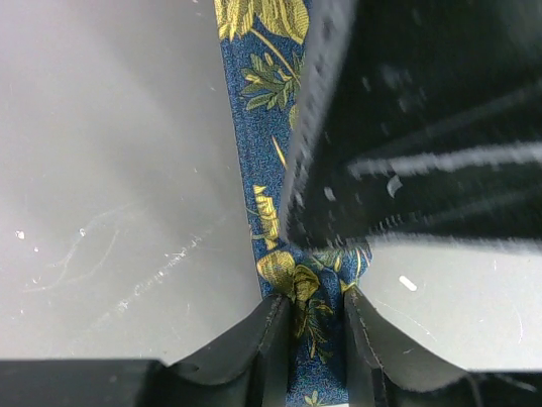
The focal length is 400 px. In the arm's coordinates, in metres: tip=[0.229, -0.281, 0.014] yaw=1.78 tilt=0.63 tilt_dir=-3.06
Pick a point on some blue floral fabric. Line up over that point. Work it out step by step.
Blue floral fabric: pixel (262, 32)
Going straight down, the gripper lands at: (316, 293)
Offset right in the image ≈ -0.016 m
Offset up in the image ≈ 0.087 m
Image right, in the arm's axes = (cos(yaw), sin(yaw)) = (cos(1.78), sin(1.78)) = (-0.208, 0.978)
Image up, in the arm's axes = (-sin(yaw), cos(yaw)) = (-0.978, -0.208)
Move = offset right × image right + offset up × image up = -0.016 × (-0.208, 0.978) + 0.087 × (-0.978, -0.208) = (-0.082, -0.034) m
Goal = tip + move = (0.229, -0.281) + (-0.082, -0.034) = (0.147, -0.315) m
Distance to move = √((-0.082)² + (-0.034)²) = 0.089 m
Lined up before moving (within 0.02 m)? 0.089 ≥ 0.02, so no
